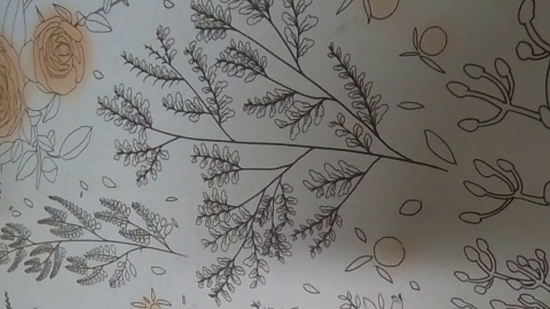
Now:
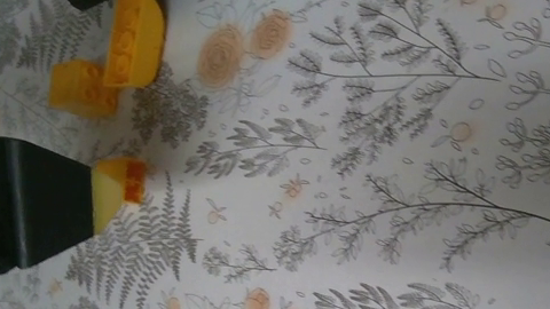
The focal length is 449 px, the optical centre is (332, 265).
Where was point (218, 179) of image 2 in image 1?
[41, 281]
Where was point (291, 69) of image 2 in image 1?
[106, 117]
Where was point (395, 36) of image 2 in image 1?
[262, 71]
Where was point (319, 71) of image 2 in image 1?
[149, 125]
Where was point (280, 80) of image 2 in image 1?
[92, 135]
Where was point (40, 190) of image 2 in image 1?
out of view
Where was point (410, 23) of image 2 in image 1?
[284, 49]
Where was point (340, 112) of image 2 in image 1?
[196, 199]
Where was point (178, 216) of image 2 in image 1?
out of view
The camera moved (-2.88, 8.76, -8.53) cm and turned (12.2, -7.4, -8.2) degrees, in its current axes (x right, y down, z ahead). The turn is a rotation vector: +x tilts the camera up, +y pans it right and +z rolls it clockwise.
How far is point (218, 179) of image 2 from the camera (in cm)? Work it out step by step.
Same point in image 1: (41, 281)
Lens distortion: small
Without the rotation = (41, 281) rotated by (-12.2, 7.4, 8.2) degrees = (107, 338)
Disparity in y = 338 - 179 = 159 px
Pixels from centre = 338 - 265 = 73 px
Depth = (focal length × move down - pixels from centre × move ahead) / disparity = (449 × 8.76 - 73 × (-8.53)) / 159 = (3933.24 - (-622.69)) / 159 = 4555.93 / 159 = 28.7 cm
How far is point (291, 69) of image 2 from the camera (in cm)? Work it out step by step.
Same point in image 1: (106, 117)
Lens distortion: small
Without the rotation = (106, 117) rotated by (-12.2, 7.4, 8.2) degrees = (198, 199)
Disparity in y = 199 - 69 = 130 px
Pixels from centre = 199 - 265 = -66 px
Depth = (focal length × move down - pixels from centre × move ahead) / disparity = (449 × 8.76 - (-66) × (-8.53)) / 130 = (3933.24 - 562.98) / 130 = 3370.26 / 130 = 25.9 cm
